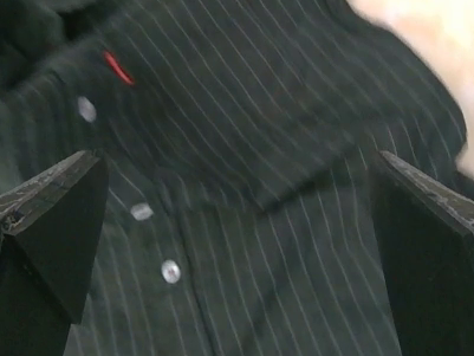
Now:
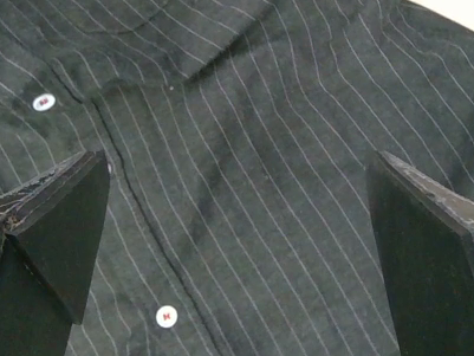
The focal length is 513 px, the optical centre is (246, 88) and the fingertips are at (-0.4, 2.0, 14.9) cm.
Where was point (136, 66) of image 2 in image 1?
[221, 192]
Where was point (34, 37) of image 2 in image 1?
[143, 155]
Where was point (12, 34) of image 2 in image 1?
[127, 152]
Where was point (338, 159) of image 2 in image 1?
[380, 300]
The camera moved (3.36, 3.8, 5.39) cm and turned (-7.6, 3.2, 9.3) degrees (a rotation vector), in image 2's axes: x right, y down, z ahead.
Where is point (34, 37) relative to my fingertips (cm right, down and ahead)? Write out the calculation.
In image 1: (143, 155)
Lens distortion: small
Without the rotation = (143, 155) rotated by (7.6, -3.2, -9.3) degrees = (121, 105)
Shift in x = 121 - 34 = 87 px
Pixels from centre = 121 - 246 = -125 px
Depth = (focal length * move right - pixels from centre * move ahead) / shift = (513 * 3.36 - (-125) * 5.39) / 87 = (1723.68 - (-673.75)) / 87 = 2397.43 / 87 = 27.6 cm
Right of the camera = (x - centre x) * depth / focal length = (34 - 246) * 27.6 / 513 = -11.4 cm
Down from the camera = (y - centre y) * depth / focal length = (37 - 88) * 27.6 / 513 = -2.7 cm
From the fingertips = (right, down, depth) - fingertips = (-11.4, -2.7, 27.6) - (-0.4, 2.0, 14.9) = (-11.0, -4.7, 12.7) cm
Between the fingers? no
